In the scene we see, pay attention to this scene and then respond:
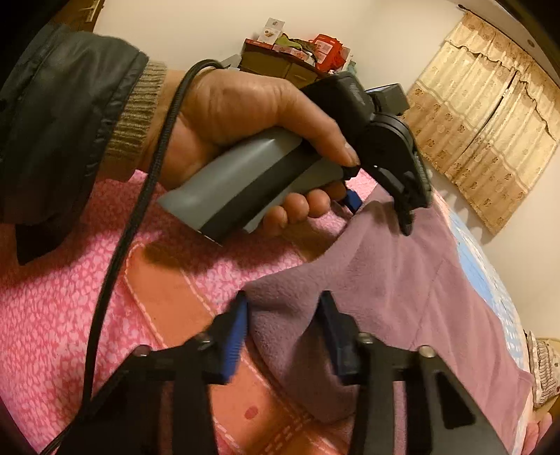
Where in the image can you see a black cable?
[140,210]

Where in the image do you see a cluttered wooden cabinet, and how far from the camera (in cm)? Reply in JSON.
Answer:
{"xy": [291, 60], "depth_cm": 94.0}

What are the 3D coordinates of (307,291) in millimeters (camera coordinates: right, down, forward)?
(12, 24, 101)

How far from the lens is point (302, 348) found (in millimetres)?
91

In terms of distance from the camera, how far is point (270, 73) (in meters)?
1.057

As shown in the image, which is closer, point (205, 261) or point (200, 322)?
point (200, 322)

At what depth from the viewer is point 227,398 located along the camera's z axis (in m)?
0.077

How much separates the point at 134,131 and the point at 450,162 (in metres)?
1.994

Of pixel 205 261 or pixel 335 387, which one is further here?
pixel 205 261

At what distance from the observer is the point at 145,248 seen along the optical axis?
10.2cm

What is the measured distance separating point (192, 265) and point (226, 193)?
0.141ft

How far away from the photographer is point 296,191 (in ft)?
0.447

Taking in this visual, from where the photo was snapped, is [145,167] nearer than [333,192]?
Yes

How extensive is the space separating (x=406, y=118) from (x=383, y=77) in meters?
0.493

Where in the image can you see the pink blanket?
(53, 333)

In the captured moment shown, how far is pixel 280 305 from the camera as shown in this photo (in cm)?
9.7

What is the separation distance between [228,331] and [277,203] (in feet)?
0.268

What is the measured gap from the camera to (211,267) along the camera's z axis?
0.375 ft

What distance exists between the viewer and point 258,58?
41.82 inches

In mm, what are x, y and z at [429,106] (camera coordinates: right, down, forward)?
(1263, -1150, 1232)

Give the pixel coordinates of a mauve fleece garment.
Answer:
[403,280]
